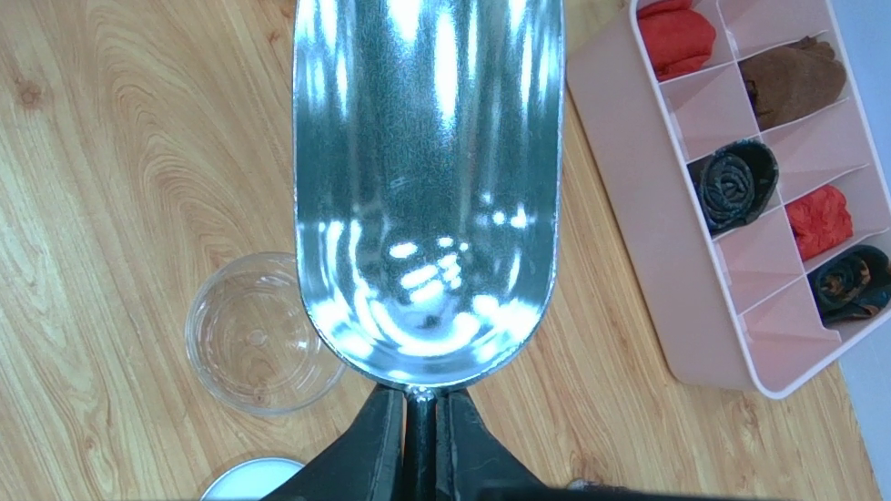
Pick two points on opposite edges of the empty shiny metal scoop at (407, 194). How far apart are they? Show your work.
Real span ≈ 5.2 cm
Edge pixels: (294, 194), (560, 194)
Span in the image = 560 - 294 = 266 px
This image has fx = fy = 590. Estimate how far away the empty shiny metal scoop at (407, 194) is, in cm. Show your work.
Distance from the camera = focal length * real span / span in the image = 590 * 5.2 / 266 = 11.5 cm
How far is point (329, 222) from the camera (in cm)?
11.2
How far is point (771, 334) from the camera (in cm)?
50.8
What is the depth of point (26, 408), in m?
0.297
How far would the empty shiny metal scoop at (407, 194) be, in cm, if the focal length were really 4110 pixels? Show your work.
Distance from the camera = focal length * real span / span in the image = 4110 * 5.2 / 266 = 80.3 cm
